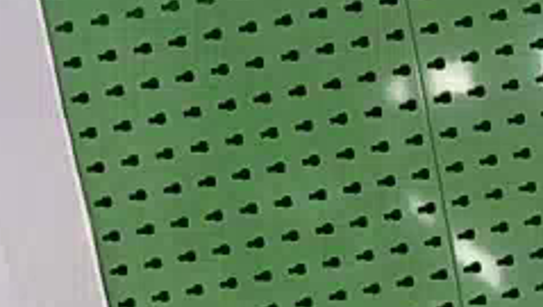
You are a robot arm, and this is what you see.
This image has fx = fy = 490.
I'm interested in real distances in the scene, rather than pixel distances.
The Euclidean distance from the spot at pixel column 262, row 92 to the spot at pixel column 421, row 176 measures 25.5 cm.
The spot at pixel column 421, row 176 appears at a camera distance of 69.1 cm.
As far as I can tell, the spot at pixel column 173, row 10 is 69.1 cm from the camera.
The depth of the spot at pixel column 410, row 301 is 70.4 cm.
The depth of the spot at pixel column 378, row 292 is 70.8 cm.
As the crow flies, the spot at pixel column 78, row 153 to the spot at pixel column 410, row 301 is 51.7 cm.
